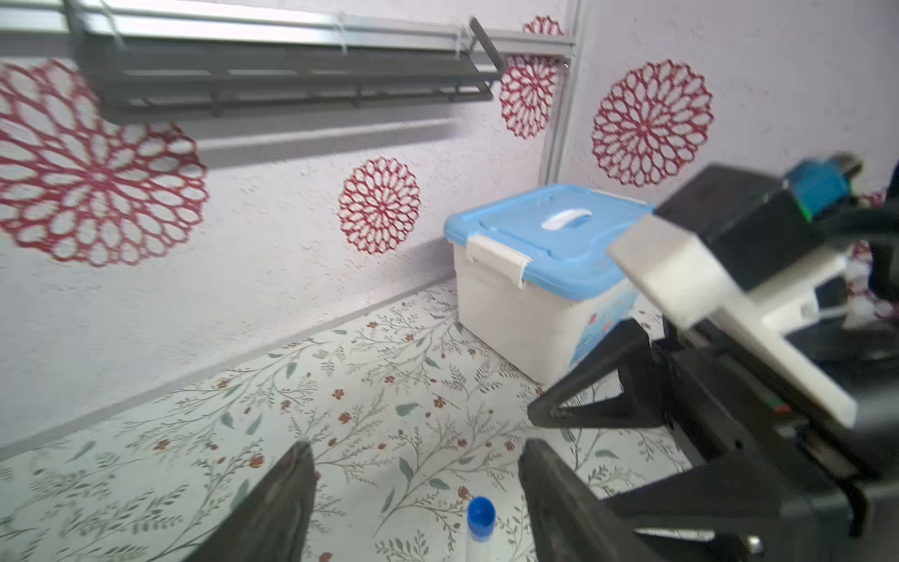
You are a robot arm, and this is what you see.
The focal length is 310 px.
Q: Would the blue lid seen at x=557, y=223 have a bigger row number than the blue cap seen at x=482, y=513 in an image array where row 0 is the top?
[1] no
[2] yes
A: 1
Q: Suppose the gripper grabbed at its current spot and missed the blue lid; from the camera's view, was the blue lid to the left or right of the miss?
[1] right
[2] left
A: 1
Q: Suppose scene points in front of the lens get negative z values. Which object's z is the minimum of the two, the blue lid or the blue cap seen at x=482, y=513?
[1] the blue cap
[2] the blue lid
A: 2
